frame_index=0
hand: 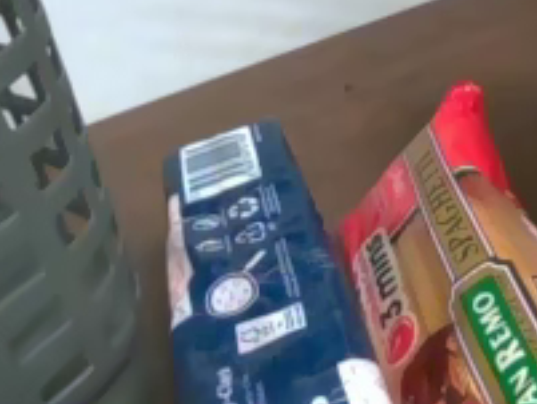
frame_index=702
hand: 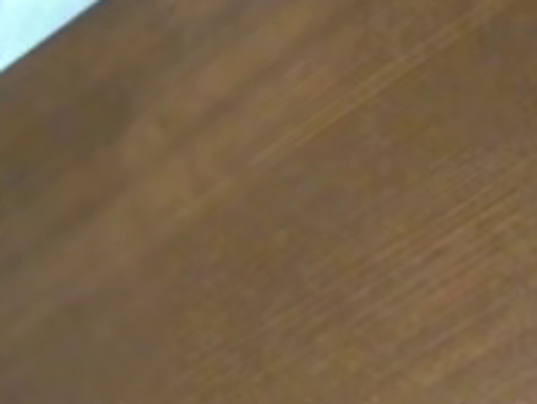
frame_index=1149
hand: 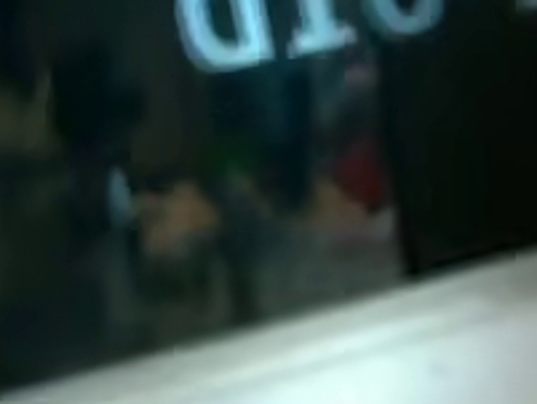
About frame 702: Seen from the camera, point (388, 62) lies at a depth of 45 centimeters.
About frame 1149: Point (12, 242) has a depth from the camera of 69 centimeters.
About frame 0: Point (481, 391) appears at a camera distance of 25 centimeters.
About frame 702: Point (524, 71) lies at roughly 43 centimeters from the camera.
